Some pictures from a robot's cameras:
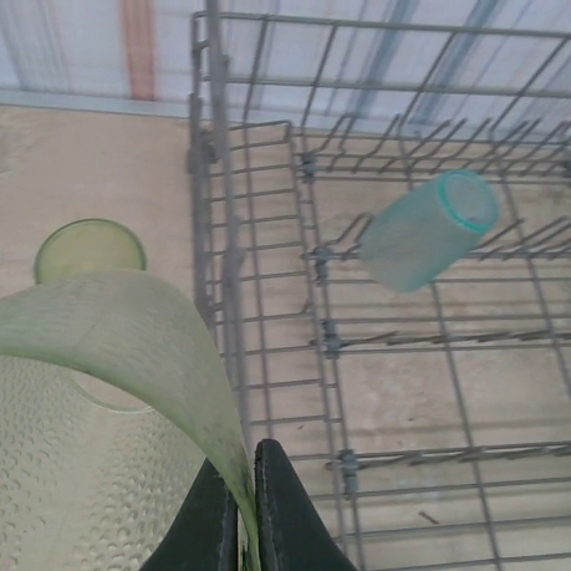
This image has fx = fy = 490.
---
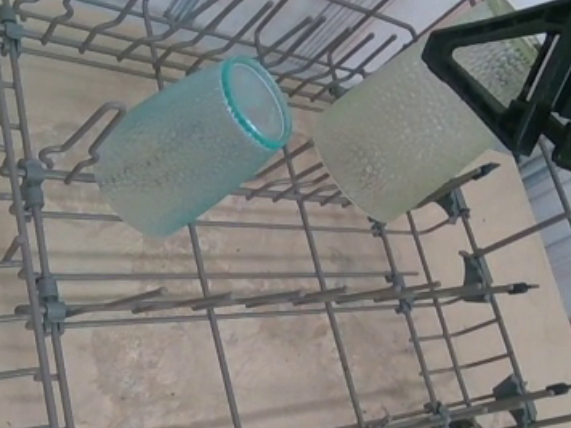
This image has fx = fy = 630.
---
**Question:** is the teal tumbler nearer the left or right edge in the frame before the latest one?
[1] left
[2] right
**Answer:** [2] right

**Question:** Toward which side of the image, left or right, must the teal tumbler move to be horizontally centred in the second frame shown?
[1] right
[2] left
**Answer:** [1] right

